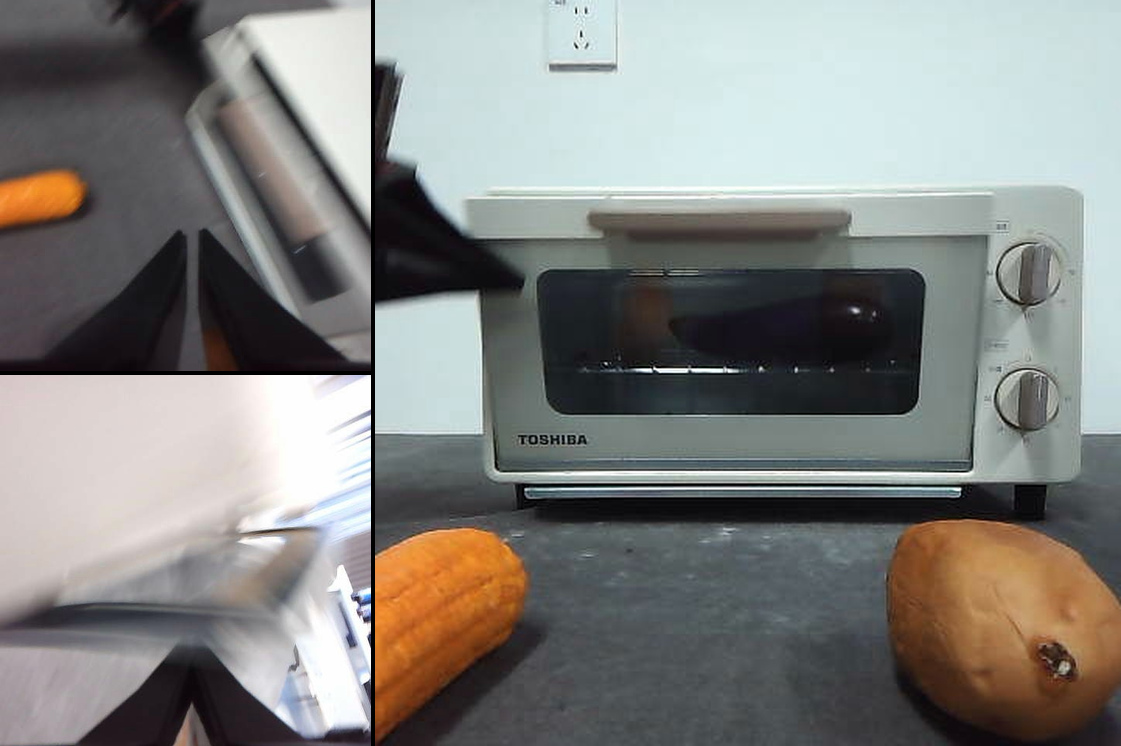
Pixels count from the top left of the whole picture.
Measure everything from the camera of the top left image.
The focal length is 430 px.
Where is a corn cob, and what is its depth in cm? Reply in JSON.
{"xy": [11, 200], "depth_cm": 41.6}
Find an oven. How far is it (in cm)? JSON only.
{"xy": [355, 133], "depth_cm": 38.3}
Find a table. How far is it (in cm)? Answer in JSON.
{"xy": [49, 103], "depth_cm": 53.1}
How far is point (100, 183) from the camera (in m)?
0.498
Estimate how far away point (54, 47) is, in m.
0.580
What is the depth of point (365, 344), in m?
0.371
